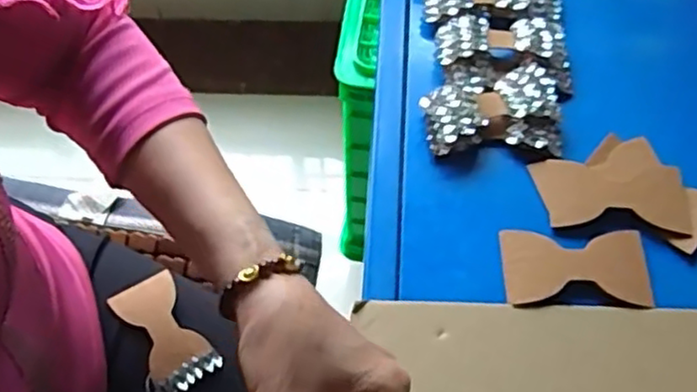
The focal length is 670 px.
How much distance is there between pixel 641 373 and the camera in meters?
0.389

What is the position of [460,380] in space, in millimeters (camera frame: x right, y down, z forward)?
(61, 103, 385)

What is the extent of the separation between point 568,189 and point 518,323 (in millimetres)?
97

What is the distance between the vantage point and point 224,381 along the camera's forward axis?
0.453 meters

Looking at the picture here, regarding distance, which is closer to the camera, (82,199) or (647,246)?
(647,246)

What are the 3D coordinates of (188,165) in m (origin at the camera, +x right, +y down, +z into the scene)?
(-0.081, -0.016, 0.334)

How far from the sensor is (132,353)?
45.7 centimetres

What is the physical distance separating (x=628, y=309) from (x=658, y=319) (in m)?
0.017

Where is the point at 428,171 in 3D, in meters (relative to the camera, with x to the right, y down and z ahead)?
(0.053, -0.017, 0.457)

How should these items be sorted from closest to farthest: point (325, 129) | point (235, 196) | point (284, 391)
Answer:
1. point (284, 391)
2. point (235, 196)
3. point (325, 129)

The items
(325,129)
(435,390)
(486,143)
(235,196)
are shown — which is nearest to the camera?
(235,196)

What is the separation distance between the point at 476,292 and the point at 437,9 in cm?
22.8

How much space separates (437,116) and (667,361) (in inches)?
7.67

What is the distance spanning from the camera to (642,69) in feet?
1.655

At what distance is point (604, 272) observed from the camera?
409 mm

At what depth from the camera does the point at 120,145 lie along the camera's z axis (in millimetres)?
343

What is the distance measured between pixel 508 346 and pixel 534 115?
0.153 meters

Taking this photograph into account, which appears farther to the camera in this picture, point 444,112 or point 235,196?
point 444,112

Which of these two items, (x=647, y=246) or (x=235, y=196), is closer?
(x=235, y=196)

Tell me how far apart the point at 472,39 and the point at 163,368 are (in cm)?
31.5

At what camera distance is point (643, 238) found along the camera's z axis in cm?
42.3

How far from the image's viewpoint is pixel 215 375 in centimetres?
45.3

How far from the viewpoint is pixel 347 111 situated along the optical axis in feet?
2.417
